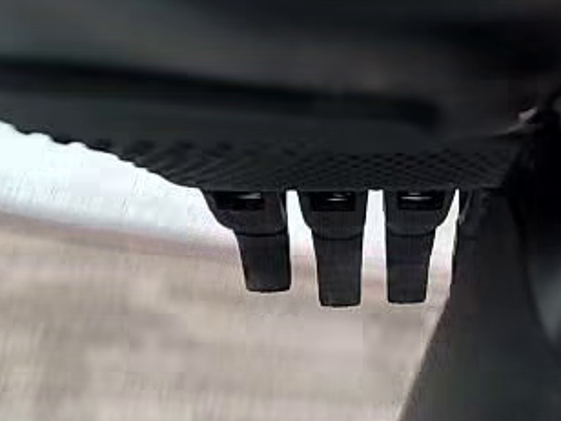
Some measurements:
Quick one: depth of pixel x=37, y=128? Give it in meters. 0.072 meters
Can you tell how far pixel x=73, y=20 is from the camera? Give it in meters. 0.057 meters
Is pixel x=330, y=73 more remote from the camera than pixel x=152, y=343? no
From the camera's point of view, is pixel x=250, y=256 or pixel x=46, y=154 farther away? pixel x=46, y=154
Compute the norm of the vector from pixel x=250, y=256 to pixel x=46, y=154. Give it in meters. 0.490 meters
